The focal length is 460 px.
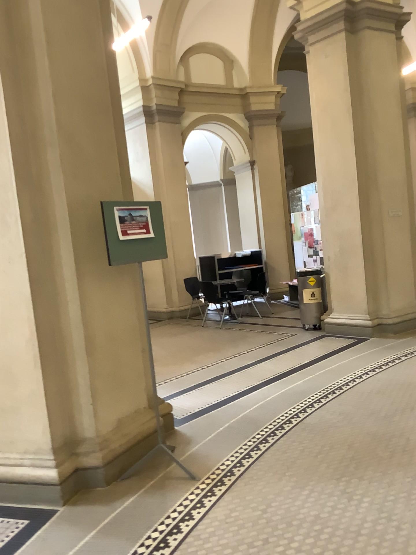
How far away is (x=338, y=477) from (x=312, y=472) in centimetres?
16

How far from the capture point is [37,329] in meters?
2.82

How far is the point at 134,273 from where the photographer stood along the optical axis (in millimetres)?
3346

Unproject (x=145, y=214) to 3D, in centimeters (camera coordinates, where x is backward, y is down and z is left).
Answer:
(-305, -41, 42)

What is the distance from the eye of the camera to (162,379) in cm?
499

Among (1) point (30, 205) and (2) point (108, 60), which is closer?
(1) point (30, 205)

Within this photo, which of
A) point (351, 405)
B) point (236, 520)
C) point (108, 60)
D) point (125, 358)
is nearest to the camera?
point (236, 520)

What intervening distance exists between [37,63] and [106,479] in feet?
8.75

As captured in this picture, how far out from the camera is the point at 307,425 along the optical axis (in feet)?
11.6

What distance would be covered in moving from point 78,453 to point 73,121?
7.13 ft

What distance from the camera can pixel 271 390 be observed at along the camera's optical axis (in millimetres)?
4387

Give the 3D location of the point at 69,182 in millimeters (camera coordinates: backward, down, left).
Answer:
(-2965, -605, 901)

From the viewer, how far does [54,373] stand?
296cm

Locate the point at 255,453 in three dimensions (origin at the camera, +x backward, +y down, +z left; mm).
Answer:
(-3158, 1219, -322)

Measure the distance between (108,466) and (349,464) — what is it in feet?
5.04

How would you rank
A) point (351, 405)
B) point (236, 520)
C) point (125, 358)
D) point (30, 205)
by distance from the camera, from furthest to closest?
1. point (351, 405)
2. point (125, 358)
3. point (30, 205)
4. point (236, 520)

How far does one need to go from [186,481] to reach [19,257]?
174 cm

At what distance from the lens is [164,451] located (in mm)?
3309

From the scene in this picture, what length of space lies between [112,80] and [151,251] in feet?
4.90

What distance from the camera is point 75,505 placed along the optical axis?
2.77m

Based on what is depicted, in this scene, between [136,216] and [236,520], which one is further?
[136,216]

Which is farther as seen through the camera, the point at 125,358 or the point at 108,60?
the point at 108,60

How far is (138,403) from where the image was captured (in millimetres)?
3270
